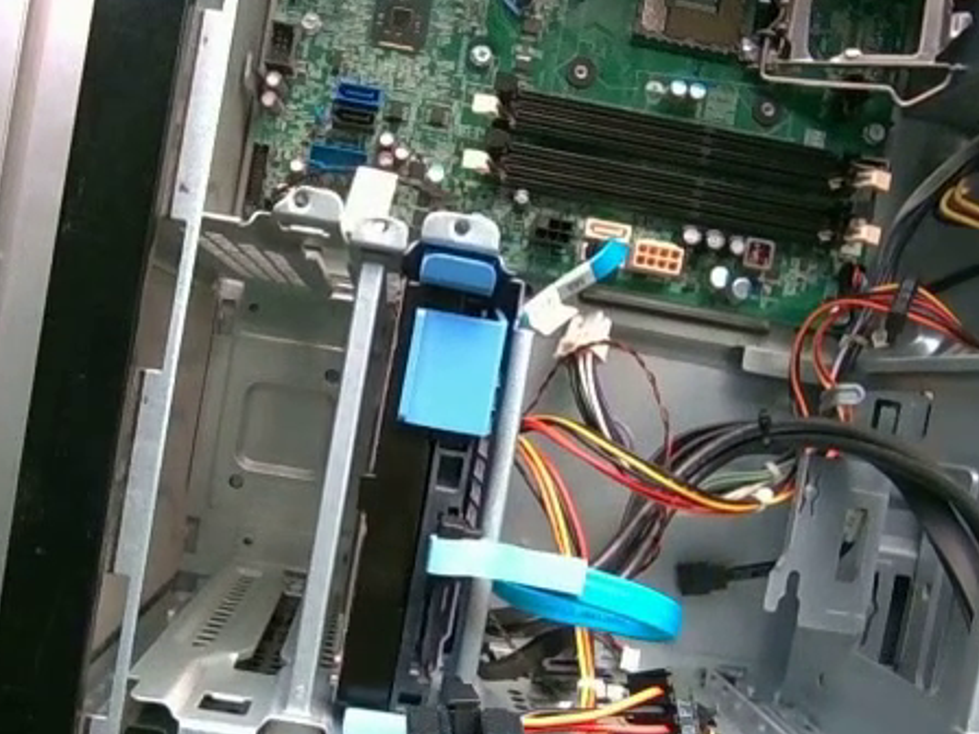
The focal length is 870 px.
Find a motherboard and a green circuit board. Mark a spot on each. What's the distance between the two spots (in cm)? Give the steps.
Motherboard: pixel (538, 49), depth ≈ 33.3 cm
Green circuit board: pixel (435, 53), depth ≈ 33.1 cm
Offset in the image plane ≈ 4.0 cm
Depth offset = 33.3 - 33.1 = 0.2 cm
Straight-line distance = √(offset in the image plane² + depth offset²) = √(4.0² + 0.2²) = 4.0 cm
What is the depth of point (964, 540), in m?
0.245
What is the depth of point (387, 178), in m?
0.277
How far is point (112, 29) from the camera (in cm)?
17.3
